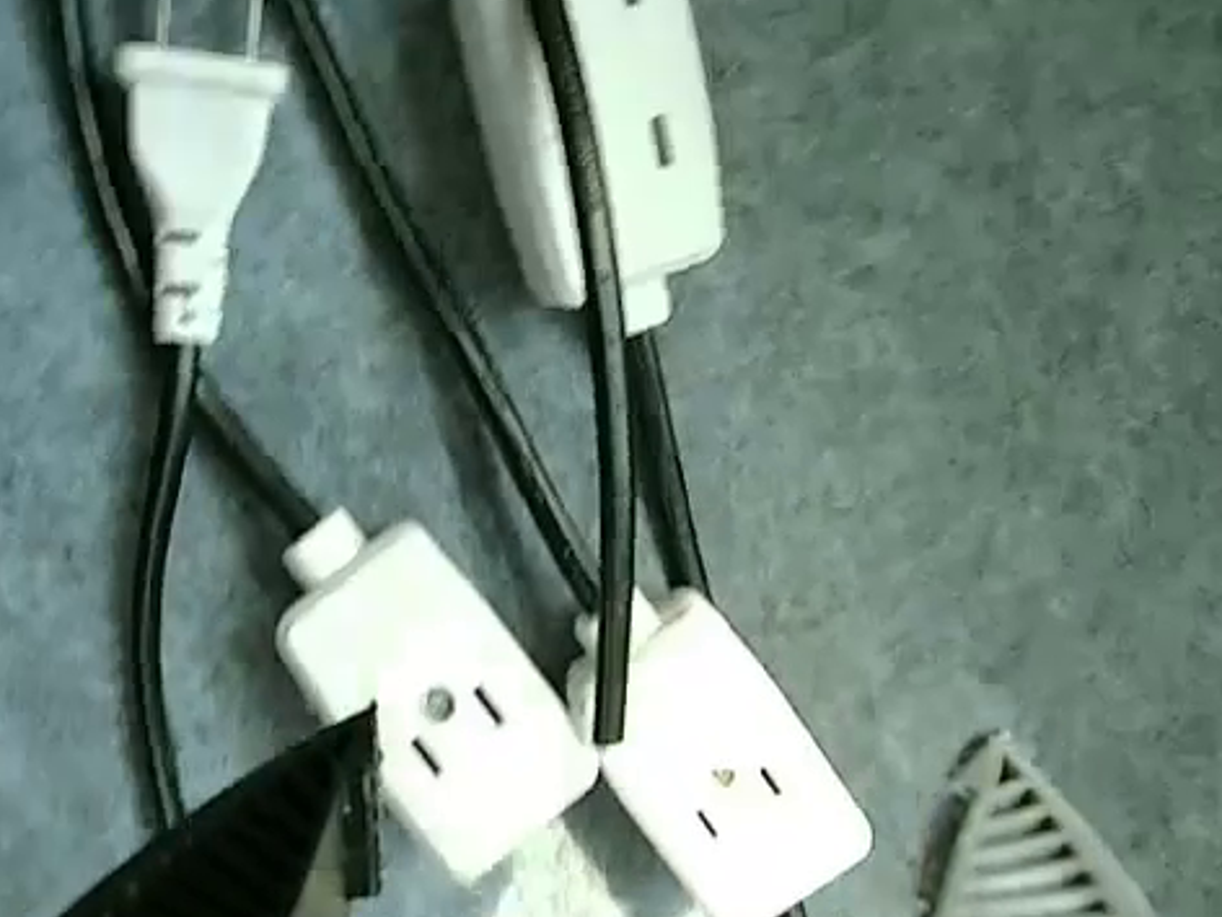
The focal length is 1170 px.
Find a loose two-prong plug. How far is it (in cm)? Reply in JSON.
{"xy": [195, 154], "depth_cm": 17.0}
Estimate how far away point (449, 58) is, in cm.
18.3
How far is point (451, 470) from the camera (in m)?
0.20
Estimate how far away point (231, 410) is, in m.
0.19
